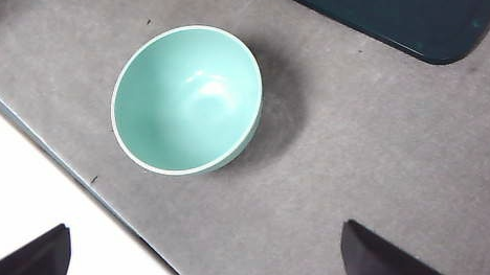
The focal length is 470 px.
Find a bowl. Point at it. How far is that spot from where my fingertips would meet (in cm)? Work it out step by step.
Where the fingertips would meet: at (209, 237), depth ≈ 12.3 cm
Bowl: at (186, 99), depth ≈ 40.3 cm
Ahead = object depth - fingertip depth = 40.3 - 12.3 = 28.0 cm
Right of the fingertips ≈ -1.7 cm
Down from the fingertips ≈ -5.0 cm
Straight-line distance = sqrt(ahead^2 + right^2 + down^2) = sqrt(28.0^2 + (-1.7)^2 + (-5.0)^2) = 28.5 cm
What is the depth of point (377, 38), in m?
0.37
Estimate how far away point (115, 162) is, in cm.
41.9
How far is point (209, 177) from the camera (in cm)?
38.6
